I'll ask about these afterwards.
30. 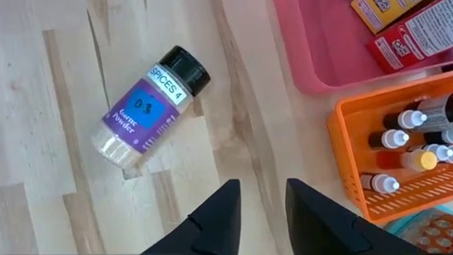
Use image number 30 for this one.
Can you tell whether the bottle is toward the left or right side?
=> left
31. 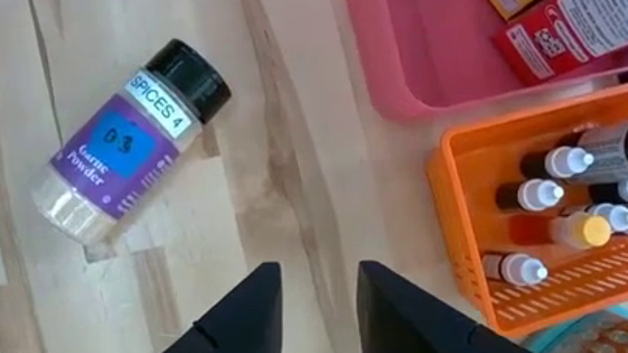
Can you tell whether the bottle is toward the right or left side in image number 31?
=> left
